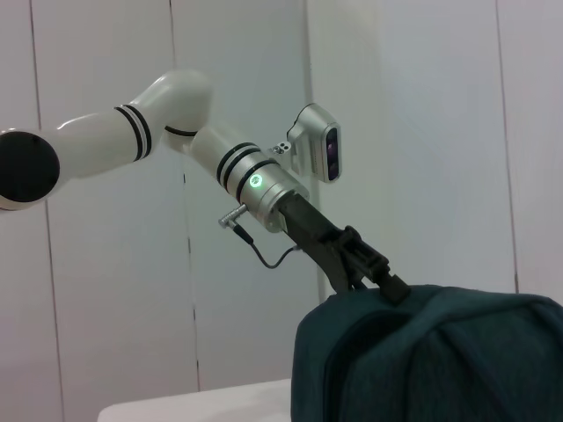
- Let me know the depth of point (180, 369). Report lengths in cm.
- 148.2 cm.
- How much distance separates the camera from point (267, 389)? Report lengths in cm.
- 75.7 cm.
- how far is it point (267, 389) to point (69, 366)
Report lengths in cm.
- 90.5 cm.
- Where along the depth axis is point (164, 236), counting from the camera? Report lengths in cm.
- 146.6 cm.
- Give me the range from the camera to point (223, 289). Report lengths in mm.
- 1489 mm.
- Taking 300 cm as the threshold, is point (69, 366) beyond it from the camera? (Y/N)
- N.
